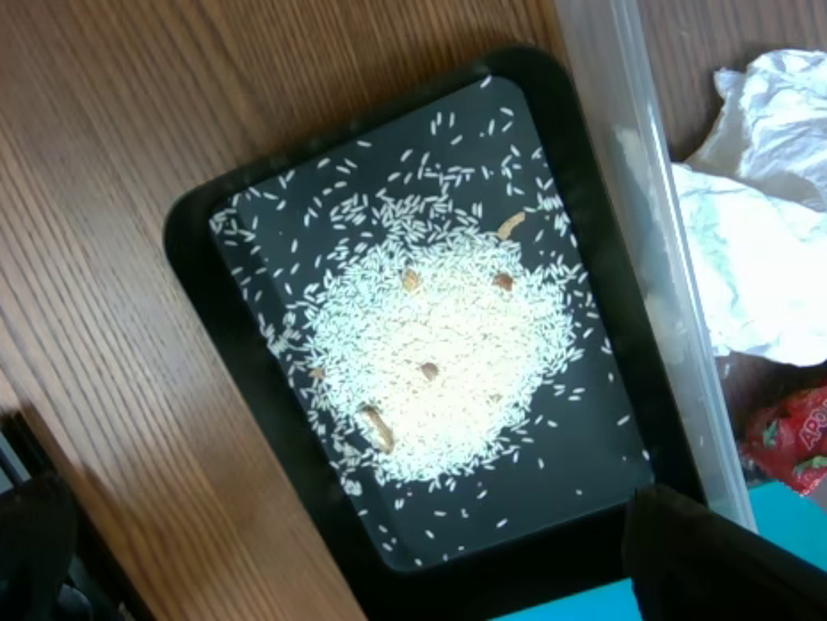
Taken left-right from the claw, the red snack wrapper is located 214 mm right.
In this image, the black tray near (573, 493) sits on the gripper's right.
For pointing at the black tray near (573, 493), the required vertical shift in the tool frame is down.
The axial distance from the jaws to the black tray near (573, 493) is 180 mm.
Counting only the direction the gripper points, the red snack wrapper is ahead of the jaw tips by 145 mm.
